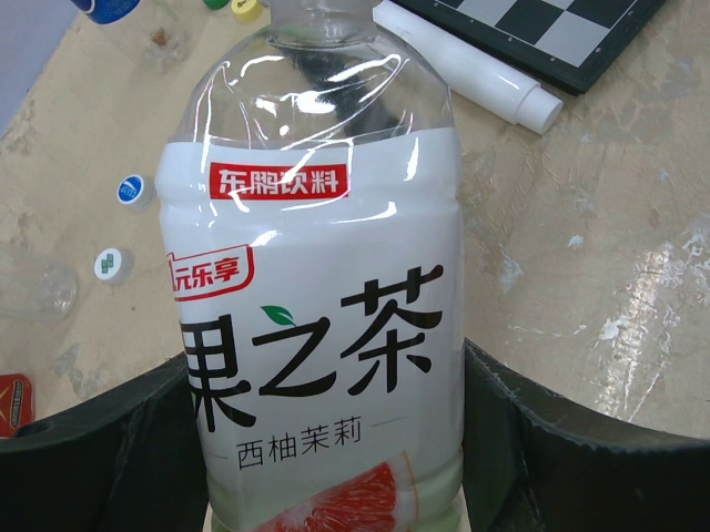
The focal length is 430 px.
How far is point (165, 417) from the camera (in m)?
0.093
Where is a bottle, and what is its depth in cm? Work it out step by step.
Pixel: (308, 172)
Endpoints: (169, 267), (461, 265)
Size in pixels = sqrt((461 - 169)^2 + (267 - 265)^2) = 292 px
Actual size: about 6.1 cm
Distance from the camera = focal length * actual size / size in pixels = 430 * 6.1 / 292 = 9.0 cm
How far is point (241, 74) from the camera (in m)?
0.089
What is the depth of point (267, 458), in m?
0.096
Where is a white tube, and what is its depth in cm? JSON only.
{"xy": [482, 78], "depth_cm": 30.3}
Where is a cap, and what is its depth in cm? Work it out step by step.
Pixel: (112, 266)
Endpoints: (94, 266), (131, 266)
Size in pixels = 131 - 94 = 37 px
Actual size: about 3.2 cm
Distance from the camera = focal length * actual size / size in pixels = 430 * 3.2 / 37 = 37.2 cm
